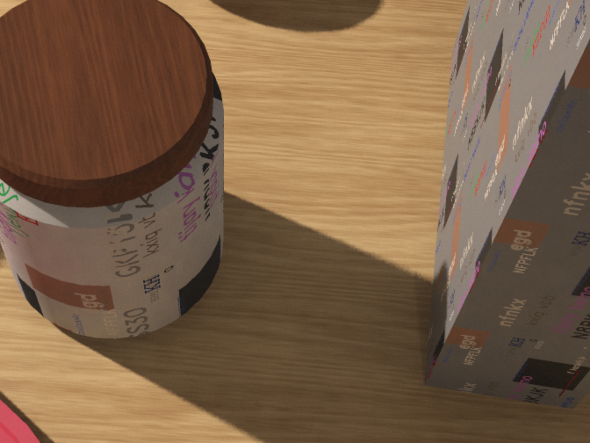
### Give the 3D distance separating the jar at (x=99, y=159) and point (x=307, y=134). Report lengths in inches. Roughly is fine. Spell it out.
Six inches.

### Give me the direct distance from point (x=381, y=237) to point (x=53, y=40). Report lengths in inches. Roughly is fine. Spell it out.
Six inches.

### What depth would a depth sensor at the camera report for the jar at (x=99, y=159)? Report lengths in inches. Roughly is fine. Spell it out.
Twelve inches.

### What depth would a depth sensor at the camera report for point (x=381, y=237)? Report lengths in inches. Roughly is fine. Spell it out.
Seventeen inches.

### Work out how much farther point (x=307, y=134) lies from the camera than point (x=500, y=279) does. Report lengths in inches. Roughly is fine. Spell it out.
Five inches.

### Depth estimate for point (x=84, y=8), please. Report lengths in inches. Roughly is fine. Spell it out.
Thirteen inches.

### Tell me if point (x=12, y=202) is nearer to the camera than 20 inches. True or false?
True.

